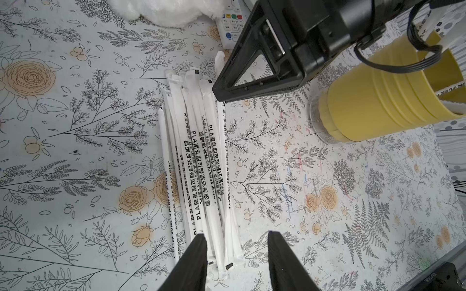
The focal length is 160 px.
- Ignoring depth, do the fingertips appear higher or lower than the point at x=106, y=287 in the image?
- Higher
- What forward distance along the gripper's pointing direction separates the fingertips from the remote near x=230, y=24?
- 25.6 cm
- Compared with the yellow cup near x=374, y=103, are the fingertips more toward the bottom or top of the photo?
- Bottom
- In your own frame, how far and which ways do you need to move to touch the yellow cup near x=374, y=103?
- 17.5 cm to the right, 4.0 cm up and 14.6 cm forward
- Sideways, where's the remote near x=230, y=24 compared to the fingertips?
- 0.8 cm to the left
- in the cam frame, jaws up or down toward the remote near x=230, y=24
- Up
